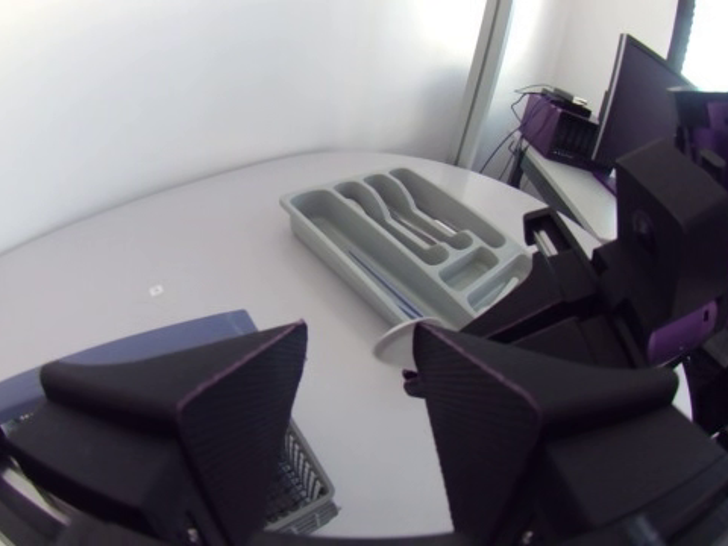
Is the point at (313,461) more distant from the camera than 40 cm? No.
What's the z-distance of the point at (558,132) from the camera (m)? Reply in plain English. The point at (558,132) is at a depth of 1.00 m.
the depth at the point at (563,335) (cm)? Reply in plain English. Seen from the camera, the point at (563,335) lies at a depth of 11 cm.
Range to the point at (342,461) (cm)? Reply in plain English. Looking through the camera, the point at (342,461) is about 29 cm away.
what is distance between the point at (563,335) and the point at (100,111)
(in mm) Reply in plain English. In the real scene, the point at (563,335) and the point at (100,111) are separated by 669 mm, point to point.
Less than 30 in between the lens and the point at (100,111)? Yes.
